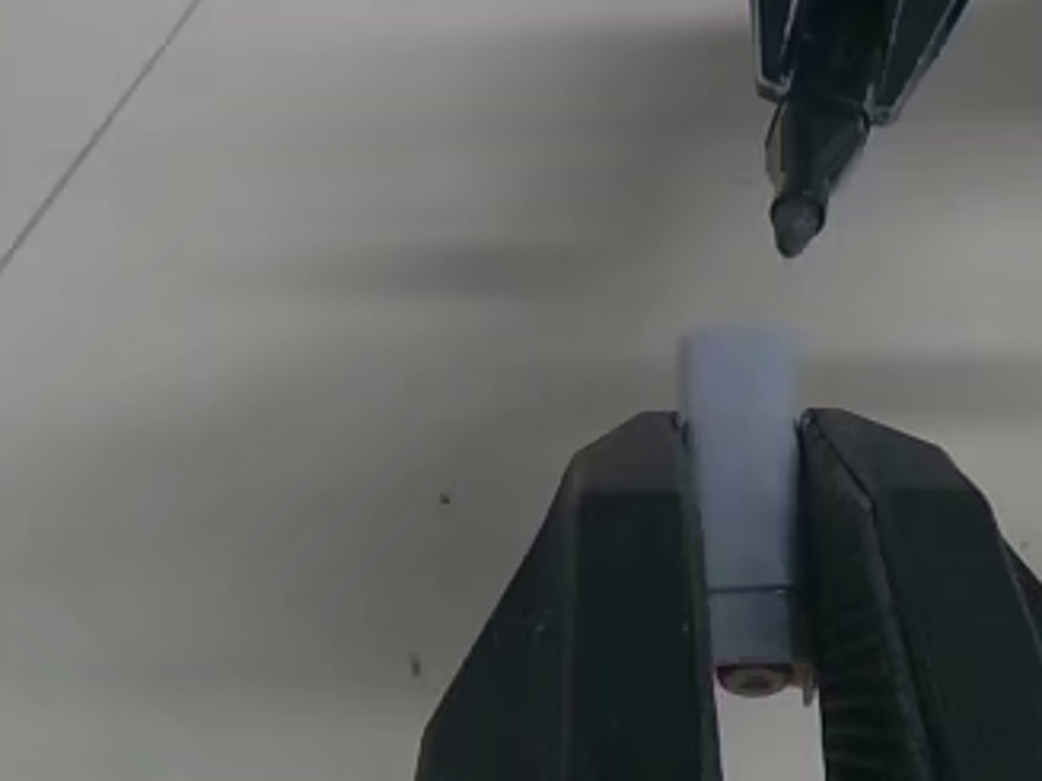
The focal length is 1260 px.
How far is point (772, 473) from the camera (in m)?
0.093
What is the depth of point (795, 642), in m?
0.088
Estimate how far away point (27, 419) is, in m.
0.218
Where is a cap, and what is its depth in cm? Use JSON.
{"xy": [744, 454], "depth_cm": 9.4}
